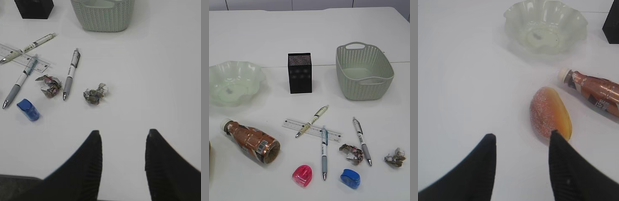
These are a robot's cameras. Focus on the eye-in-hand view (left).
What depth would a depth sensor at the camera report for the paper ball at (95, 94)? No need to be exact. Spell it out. thirty-nine centimetres
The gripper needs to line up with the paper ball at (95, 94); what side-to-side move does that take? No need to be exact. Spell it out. five centimetres left
